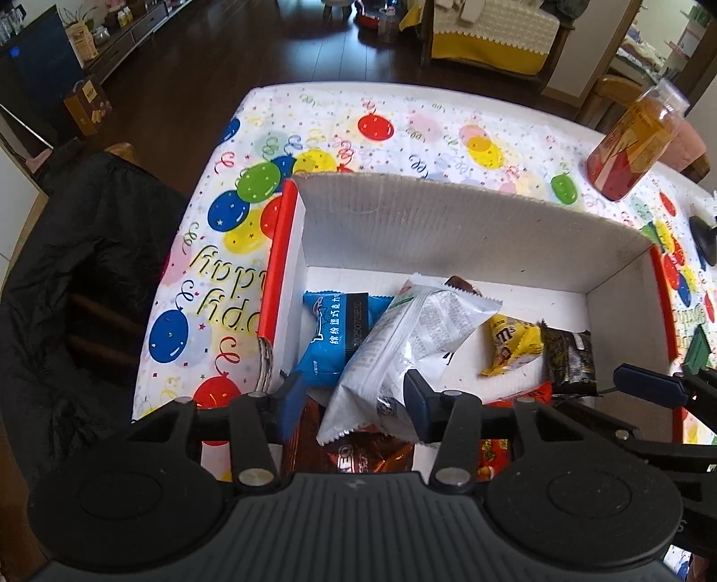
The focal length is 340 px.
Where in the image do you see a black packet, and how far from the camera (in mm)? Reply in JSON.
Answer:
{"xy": [572, 358], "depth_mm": 223}

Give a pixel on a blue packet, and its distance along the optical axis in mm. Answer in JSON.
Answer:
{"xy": [331, 336], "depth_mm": 204}

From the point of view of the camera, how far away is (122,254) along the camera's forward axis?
32.5cm

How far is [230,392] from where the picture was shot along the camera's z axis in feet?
0.757

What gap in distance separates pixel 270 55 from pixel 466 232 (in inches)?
81.16

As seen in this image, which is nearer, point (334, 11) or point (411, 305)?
point (411, 305)

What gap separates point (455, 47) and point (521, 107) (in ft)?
4.747

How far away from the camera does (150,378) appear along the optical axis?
0.228 metres

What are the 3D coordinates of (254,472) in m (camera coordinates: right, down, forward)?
(-0.021, 0.037, 0.061)

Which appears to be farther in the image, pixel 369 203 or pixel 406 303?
pixel 369 203

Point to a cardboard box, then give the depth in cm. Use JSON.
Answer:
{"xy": [471, 223], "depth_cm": 20.5}

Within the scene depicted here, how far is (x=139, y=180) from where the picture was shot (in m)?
0.351

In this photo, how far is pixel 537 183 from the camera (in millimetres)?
324

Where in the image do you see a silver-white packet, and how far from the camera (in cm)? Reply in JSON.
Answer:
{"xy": [416, 331], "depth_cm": 16.6}

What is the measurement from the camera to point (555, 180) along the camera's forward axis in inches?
12.94

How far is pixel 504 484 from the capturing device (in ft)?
0.179

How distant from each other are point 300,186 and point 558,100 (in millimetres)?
2201

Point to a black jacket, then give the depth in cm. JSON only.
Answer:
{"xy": [75, 286], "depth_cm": 29.6}

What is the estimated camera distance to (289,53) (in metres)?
1.596

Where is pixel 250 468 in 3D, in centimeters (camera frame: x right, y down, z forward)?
(-2.2, 3.6, 6.2)

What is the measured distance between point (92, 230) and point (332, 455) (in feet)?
1.153

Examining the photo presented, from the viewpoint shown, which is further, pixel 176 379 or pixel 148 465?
pixel 176 379
